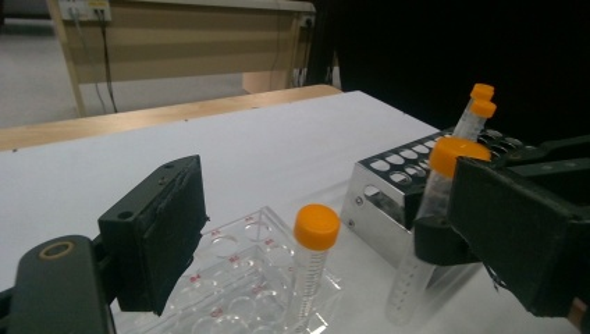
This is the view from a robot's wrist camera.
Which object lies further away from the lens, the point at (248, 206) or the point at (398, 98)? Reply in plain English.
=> The point at (398, 98) sits farther back.
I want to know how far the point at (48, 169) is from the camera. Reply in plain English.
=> The depth is 0.324m.
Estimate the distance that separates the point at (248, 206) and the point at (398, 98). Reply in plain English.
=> About 1.161m apart.
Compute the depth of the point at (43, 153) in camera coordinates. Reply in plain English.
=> Close to 0.344m.
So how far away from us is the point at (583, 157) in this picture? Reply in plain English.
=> Roughly 0.155m.
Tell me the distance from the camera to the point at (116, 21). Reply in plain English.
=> About 1.299m.
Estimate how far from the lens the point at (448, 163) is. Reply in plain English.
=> Approximately 0.132m.
